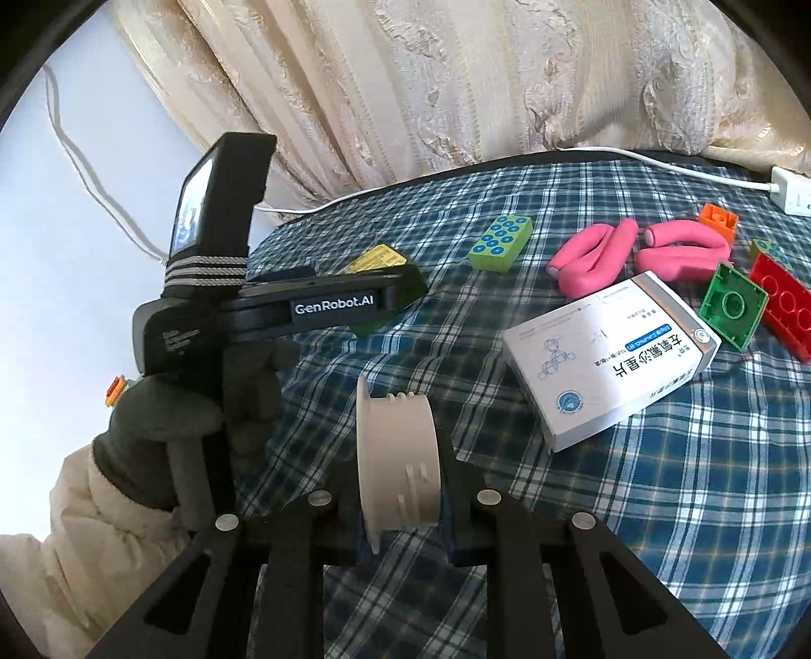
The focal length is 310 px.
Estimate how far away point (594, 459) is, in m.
0.11
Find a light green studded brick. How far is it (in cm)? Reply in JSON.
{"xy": [496, 250], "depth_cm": 20.9}
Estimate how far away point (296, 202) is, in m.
0.58
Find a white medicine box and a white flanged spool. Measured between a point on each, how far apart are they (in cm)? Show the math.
White medicine box: at (595, 360), depth: about 11.8 cm
White flanged spool: at (398, 454), depth: about 9.2 cm
Difference in the image plane: about 8.8 cm
Depth difference = 11.8 - 9.2 = 2.6 cm
Straight-line distance = sqrt(difference in the image plane^2 + depth difference^2) = sqrt(8.8^2 + 2.6^2) = 9.2 cm
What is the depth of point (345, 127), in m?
0.40
